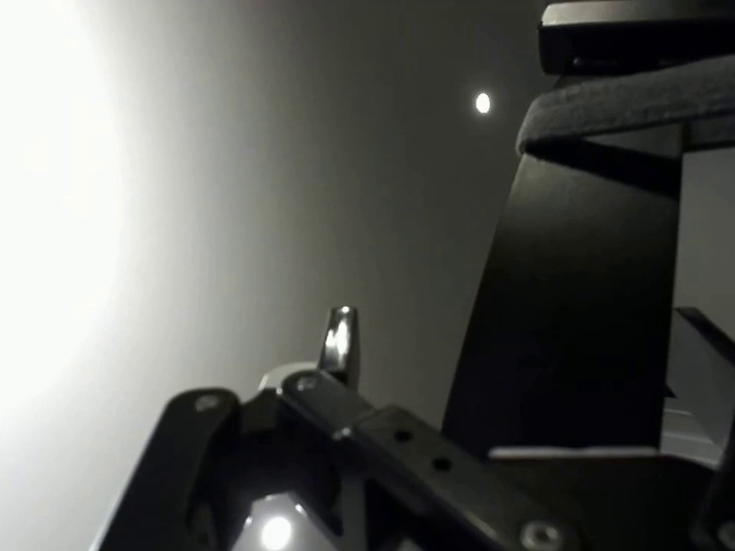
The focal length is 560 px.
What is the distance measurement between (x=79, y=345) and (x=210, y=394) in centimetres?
183.4

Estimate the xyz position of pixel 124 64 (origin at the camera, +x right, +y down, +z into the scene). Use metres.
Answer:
(-0.760, -0.663, 1.829)

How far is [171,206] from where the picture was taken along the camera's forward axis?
196.0cm

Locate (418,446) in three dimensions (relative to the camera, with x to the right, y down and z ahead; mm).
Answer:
(8, 27, 88)

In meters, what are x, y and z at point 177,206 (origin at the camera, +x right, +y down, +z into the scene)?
(-0.647, -0.237, 1.975)

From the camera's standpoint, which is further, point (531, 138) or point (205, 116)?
point (205, 116)

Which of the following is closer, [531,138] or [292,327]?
[531,138]

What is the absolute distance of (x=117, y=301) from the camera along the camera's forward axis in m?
1.824

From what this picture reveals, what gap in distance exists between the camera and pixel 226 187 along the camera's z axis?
2127 millimetres

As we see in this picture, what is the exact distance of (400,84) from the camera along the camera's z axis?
2.965m

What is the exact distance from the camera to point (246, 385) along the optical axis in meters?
2.211

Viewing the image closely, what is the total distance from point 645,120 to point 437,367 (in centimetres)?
318.5

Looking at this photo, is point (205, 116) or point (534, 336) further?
point (205, 116)

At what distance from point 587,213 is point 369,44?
2.827m

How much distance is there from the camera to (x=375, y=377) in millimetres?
2833

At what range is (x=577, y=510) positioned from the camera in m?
0.080

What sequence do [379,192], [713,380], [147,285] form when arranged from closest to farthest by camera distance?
1. [713,380]
2. [147,285]
3. [379,192]

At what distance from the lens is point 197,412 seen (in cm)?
10.5

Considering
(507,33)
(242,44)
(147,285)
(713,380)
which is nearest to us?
(713,380)

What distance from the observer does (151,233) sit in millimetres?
1909

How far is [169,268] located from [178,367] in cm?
34.4

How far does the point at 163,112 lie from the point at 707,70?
78.58 inches

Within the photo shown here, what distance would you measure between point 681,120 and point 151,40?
2048 mm
